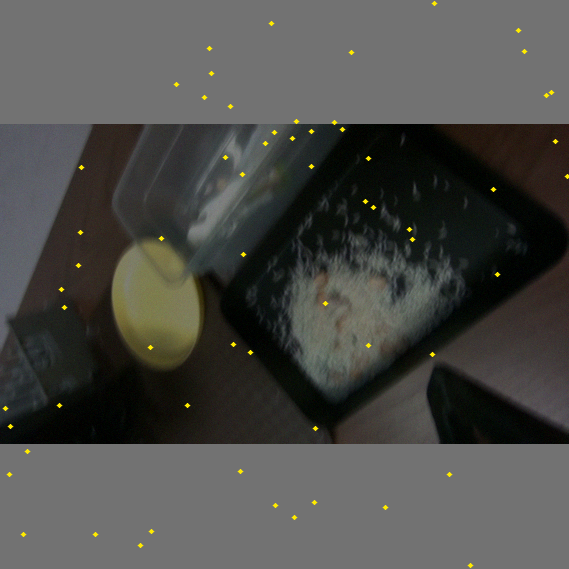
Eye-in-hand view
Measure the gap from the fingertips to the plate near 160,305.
0.38 m
